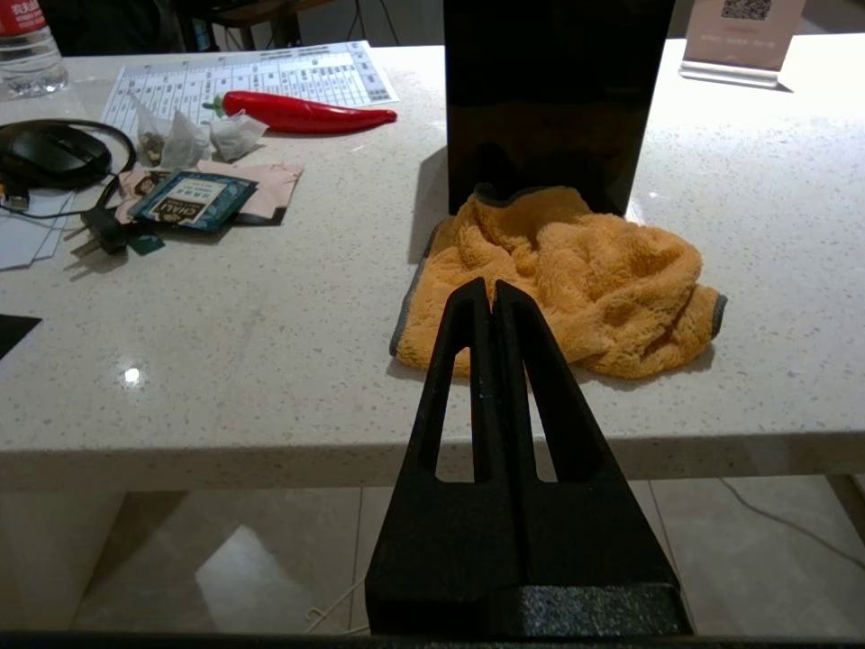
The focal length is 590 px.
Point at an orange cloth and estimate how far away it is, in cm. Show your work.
Position in the image: (605, 269)
Endpoints: (420, 274), (711, 288)
Size in pixels = √((711 − 420)² + (288 − 274)²) = 291 px
True size ≈ 17.6 cm
Distance = focal length × true size / size in pixels = 590 × 17.6 / 291 = 35.7 cm
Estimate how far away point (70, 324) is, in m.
0.370
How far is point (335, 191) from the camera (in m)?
0.483
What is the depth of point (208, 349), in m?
0.351
